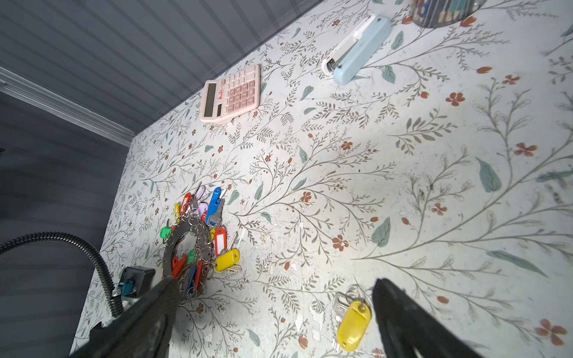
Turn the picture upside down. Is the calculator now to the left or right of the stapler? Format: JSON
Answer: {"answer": "right"}
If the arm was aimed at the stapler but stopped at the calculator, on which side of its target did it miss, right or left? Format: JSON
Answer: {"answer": "left"}
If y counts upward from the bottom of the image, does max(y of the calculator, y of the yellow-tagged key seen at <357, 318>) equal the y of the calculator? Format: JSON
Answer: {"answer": "yes"}
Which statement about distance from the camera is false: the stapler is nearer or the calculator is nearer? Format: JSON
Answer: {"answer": "the calculator is nearer"}
